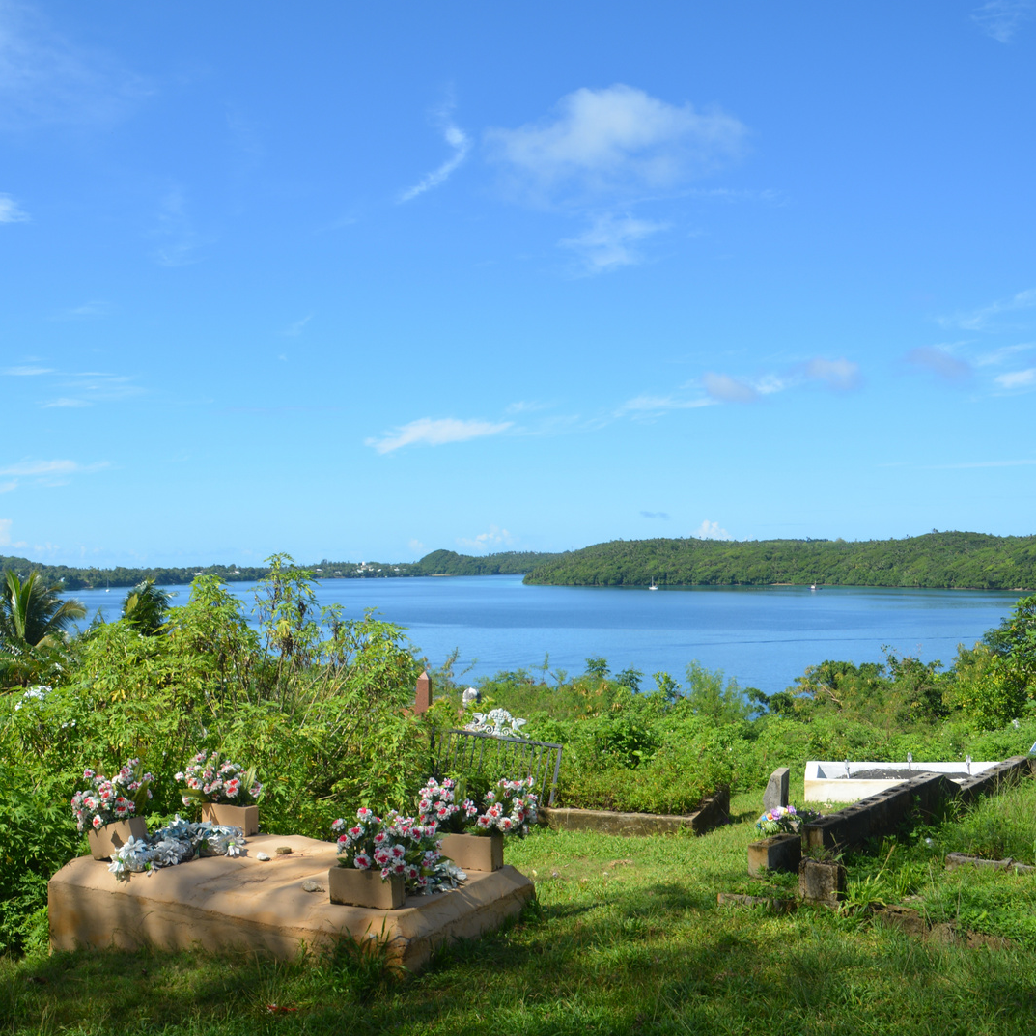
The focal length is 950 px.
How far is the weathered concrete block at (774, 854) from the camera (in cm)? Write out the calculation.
Edge pixels: (747, 854), (801, 854)
Physical size ≈ 33.9 cm
Apparent size = 801 - 747 = 54 px
Distance from the camera = focal length × physical size / apparent size = 950 × 33.9 / 54 = 596.4 cm
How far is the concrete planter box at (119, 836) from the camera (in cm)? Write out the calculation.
Edge pixels: (89, 847), (146, 828)
Physical size ≈ 37.8 cm
Apparent size = √((146 - 89)² + (847 - 828)²) = 60 px
Distance from the camera = focal length × physical size / apparent size = 950 × 37.8 / 60 = 598.5 cm
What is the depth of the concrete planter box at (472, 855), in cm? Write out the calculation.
Edge pixels: (441, 851), (503, 853)
Physical size ≈ 37.2 cm
Apparent size = √((503 - 441)² + (853 - 851)²) = 62 px
Distance from the camera = focal length × physical size / apparent size = 950 × 37.2 / 62 = 570.0 cm
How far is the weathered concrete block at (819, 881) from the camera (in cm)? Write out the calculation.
Edge pixels: (827, 860), (827, 905)
Physical size ≈ 25.9 cm
Apparent size = 905 - 860 = 45 px
Distance from the camera = focal length × physical size / apparent size = 950 × 25.9 / 45 = 546.8 cm
